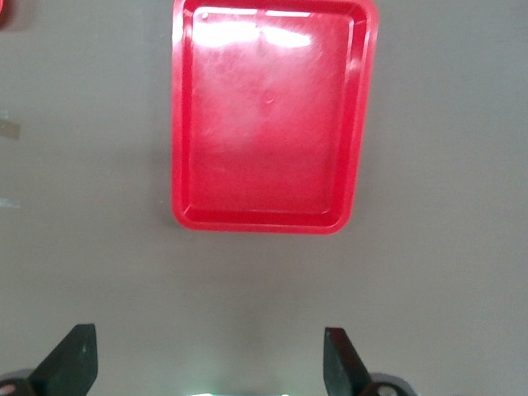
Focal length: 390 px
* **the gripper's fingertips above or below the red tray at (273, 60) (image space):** below
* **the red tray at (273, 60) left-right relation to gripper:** right
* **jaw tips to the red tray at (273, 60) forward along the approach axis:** 39.4 cm
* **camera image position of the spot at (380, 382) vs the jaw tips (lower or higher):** lower
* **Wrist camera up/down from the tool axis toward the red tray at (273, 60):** up
